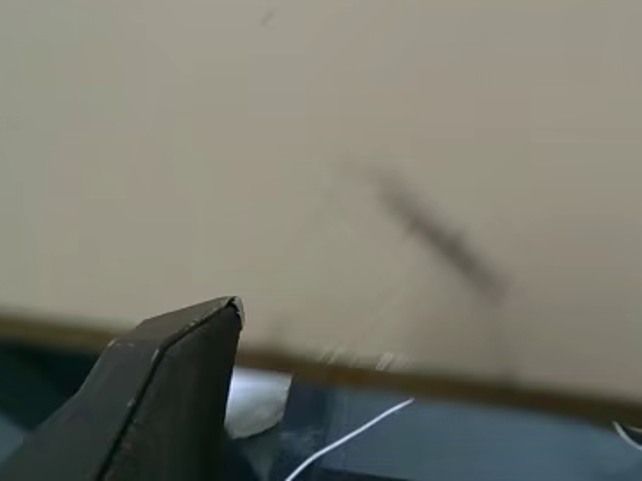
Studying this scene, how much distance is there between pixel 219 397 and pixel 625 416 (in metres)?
0.074

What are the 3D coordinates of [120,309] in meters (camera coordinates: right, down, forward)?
(-0.038, 0.013, 0.139)

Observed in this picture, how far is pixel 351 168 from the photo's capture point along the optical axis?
0.151m

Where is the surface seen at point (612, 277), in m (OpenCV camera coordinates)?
(0.056, 0.007, 0.128)

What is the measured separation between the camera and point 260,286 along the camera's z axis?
13.8cm

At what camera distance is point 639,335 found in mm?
121

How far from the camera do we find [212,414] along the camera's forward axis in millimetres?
93

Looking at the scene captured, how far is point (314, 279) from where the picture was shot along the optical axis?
0.137m

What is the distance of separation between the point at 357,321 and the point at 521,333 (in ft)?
0.101

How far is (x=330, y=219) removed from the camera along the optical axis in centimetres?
14.4

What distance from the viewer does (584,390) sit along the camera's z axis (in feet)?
0.389

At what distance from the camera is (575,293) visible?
0.128 meters

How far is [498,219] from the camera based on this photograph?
0.457ft

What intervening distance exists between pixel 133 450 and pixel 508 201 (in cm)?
9.7

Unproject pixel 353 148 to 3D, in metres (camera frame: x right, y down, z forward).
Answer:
(0.007, -0.020, 0.154)
